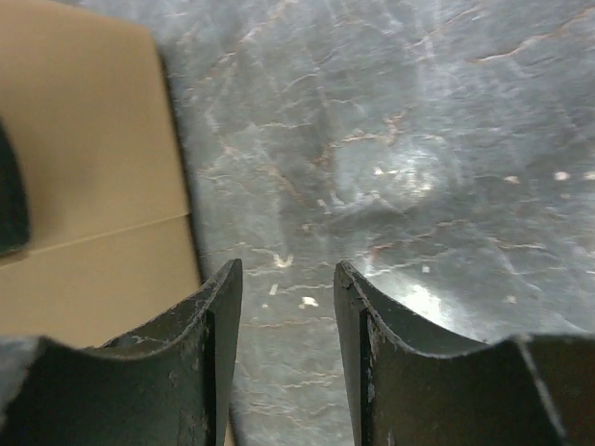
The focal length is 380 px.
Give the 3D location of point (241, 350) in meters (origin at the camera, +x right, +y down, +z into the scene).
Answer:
(-0.034, 0.078, 0.229)

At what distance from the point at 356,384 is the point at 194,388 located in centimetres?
4.3

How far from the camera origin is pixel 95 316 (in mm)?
173

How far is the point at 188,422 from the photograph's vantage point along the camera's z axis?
0.068 meters

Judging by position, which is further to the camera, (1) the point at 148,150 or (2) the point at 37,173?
(1) the point at 148,150

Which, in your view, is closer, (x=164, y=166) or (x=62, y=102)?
(x=62, y=102)

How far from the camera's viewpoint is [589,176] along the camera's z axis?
0.368 ft

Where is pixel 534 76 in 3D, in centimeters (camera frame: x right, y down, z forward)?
(7.2, -4.5, 11.5)

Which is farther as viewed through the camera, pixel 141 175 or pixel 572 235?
pixel 141 175

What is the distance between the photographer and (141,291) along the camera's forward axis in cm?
19.4

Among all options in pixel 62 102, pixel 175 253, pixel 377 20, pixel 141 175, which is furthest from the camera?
pixel 175 253

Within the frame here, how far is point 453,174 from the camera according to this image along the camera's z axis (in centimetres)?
13.5

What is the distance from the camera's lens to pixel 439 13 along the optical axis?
0.416 ft

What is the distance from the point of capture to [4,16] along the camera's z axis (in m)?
0.146

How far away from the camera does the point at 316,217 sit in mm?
175

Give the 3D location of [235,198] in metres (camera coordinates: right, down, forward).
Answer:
(-0.034, -0.013, 0.204)

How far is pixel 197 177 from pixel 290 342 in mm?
108

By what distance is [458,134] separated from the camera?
0.431ft

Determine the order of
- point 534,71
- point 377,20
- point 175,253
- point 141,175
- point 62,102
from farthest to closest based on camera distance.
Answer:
point 175,253 > point 141,175 > point 62,102 > point 377,20 > point 534,71

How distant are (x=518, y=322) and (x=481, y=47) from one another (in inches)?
3.71

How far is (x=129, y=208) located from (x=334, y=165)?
0.345 feet

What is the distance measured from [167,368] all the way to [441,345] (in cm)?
4.8

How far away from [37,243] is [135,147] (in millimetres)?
64
